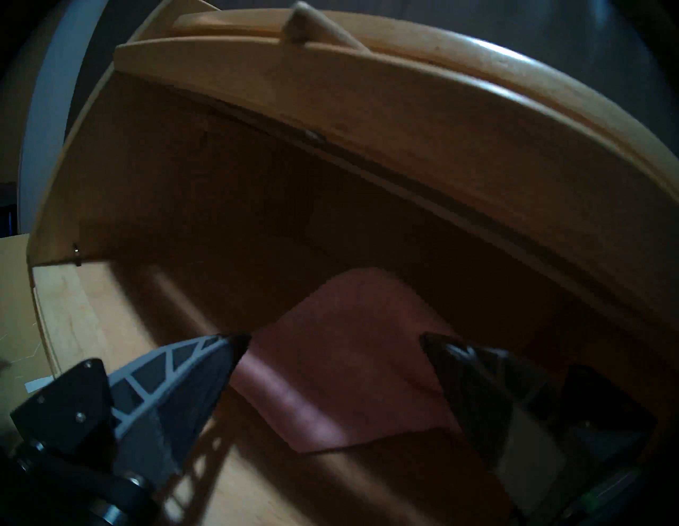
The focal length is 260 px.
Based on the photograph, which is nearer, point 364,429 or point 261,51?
point 261,51

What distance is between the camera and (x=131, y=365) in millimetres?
65

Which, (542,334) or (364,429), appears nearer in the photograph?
(364,429)

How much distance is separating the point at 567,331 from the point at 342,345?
0.24m

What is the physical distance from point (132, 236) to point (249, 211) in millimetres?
140

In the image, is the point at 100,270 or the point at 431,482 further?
the point at 100,270

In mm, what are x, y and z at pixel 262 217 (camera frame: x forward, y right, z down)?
(351, -100, -59)

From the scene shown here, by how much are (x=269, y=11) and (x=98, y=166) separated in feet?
0.53

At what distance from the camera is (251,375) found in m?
0.16

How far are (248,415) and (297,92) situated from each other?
16.4 centimetres

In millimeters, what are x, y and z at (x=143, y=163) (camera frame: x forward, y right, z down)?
(189, -158, -80)

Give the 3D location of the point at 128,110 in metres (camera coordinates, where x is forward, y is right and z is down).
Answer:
(0.158, -0.152, -0.110)

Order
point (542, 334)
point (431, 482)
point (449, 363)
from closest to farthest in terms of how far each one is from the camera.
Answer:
point (449, 363), point (431, 482), point (542, 334)

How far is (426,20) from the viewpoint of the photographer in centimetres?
77.3

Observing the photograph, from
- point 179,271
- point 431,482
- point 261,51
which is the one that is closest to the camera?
point 261,51

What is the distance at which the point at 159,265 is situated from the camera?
0.736 ft

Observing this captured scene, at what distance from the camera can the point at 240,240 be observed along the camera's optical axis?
33.1cm

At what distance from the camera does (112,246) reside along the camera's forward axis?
0.20m

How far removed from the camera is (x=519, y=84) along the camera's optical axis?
6.5 centimetres

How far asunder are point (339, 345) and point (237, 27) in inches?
8.36

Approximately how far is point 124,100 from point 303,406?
0.799ft

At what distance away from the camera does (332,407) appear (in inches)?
6.13

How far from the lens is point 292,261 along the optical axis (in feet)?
1.13
